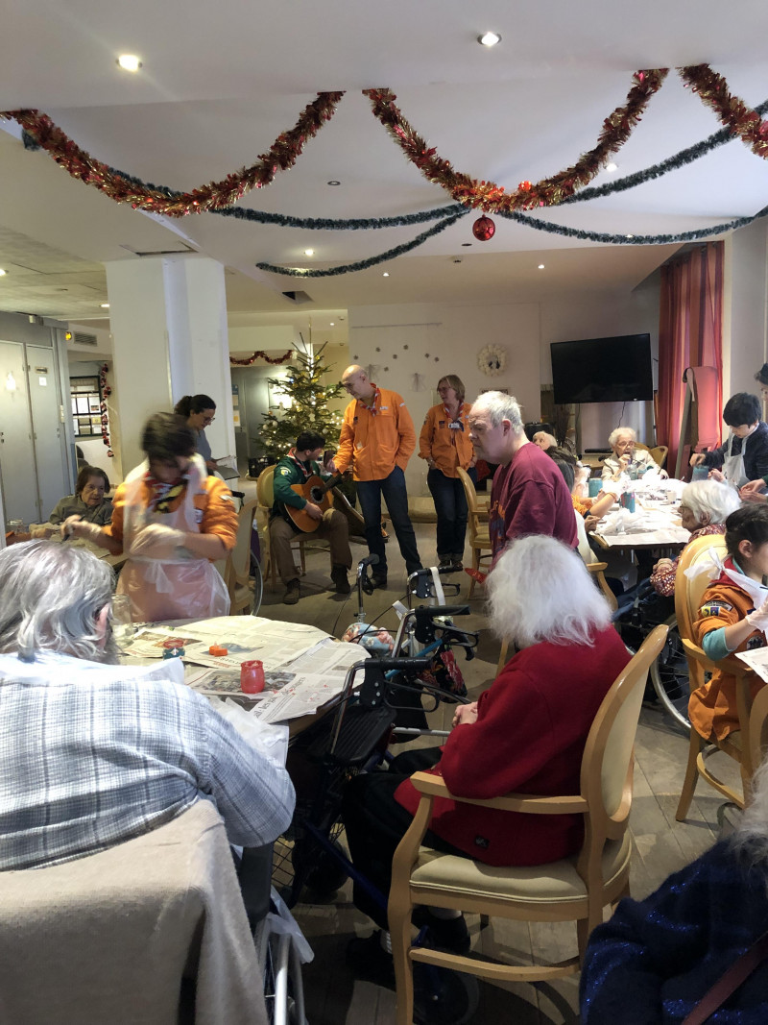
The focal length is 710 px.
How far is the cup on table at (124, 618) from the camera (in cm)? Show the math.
Opposite edges: (117, 593), (124, 648)
Physical span: about 19.9 cm
Span in the image = sqrt((124 - 117)^2 + (648 - 593)^2) = 55 px
Depth = focal length * physical span / span in the image = 710 * 19.9 / 55 = 256.9 cm
